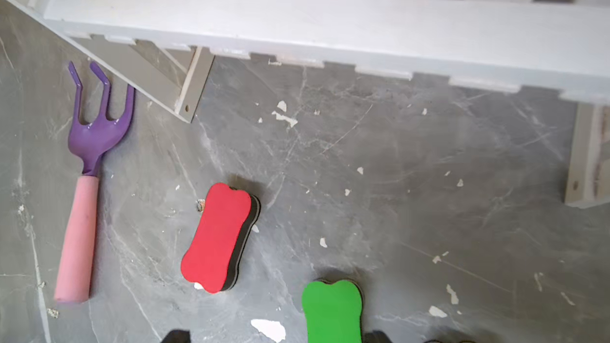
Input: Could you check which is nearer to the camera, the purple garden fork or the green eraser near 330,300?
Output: the green eraser
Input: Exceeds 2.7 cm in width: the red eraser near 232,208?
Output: yes
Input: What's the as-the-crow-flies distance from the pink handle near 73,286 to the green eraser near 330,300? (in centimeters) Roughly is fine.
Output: 21 cm
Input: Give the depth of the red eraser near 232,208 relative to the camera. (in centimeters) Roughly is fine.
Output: 24 cm
